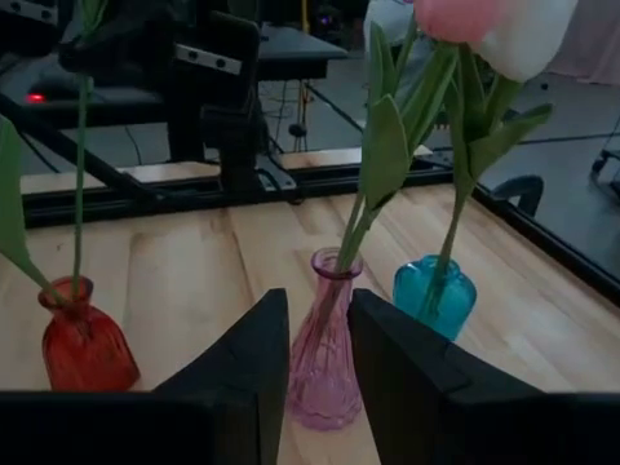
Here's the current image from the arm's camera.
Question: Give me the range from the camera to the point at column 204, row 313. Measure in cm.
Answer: 42.9 cm

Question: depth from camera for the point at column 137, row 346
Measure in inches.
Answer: 15.1 in

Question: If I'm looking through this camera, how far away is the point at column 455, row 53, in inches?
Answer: 7.6 in

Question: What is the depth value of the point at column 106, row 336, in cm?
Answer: 31.5 cm

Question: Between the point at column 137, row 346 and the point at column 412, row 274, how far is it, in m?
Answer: 0.261 m

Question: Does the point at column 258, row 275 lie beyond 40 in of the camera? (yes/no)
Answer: no

